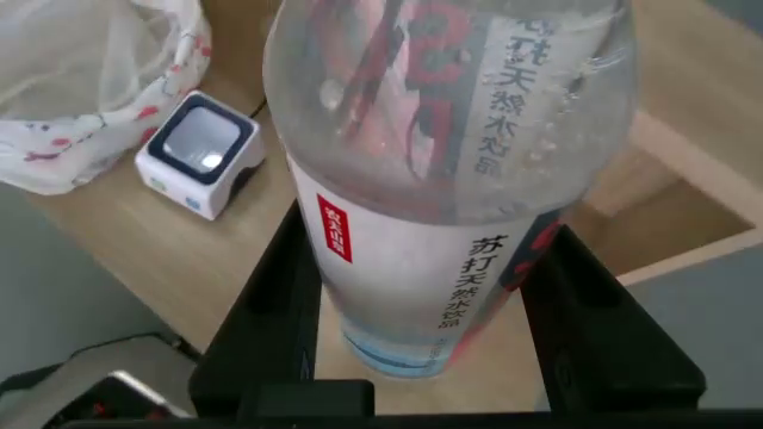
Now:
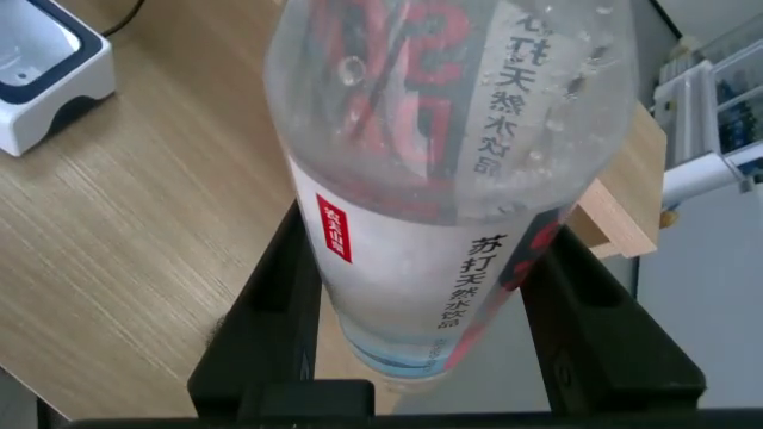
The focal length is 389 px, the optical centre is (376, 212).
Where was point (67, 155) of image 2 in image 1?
[241, 213]
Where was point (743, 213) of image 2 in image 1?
out of view
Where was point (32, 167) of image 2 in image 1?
[222, 226]
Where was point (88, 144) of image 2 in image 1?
[253, 202]
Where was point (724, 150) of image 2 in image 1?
out of view
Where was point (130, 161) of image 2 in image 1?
[282, 210]
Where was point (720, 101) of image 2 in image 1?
out of view
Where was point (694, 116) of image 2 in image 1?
out of view
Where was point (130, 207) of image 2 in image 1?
hidden
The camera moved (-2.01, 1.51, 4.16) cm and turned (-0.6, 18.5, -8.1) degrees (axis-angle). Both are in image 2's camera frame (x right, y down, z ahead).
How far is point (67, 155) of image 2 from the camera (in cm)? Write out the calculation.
In image 1: (241, 213)
Lens distortion: small
With the camera's turn undone = (241, 213) rotated by (0.6, -18.5, 8.1) degrees = (78, 176)
Shift in y = 176 - 155 = 21 px
Pixels from centre = 176 - 212 = -36 px
Depth = (focal length * move down - pixels from centre * move ahead) / shift = (389 * 1.51 - (-36) * 4.16) / 21 = (587.39 - (-149.76)) / 21 = 737.15 / 21 = 35.1 cm
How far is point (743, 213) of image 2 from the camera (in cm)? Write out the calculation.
In image 1: out of view, so can't triangulate
Depth by eye: about 188.4 cm
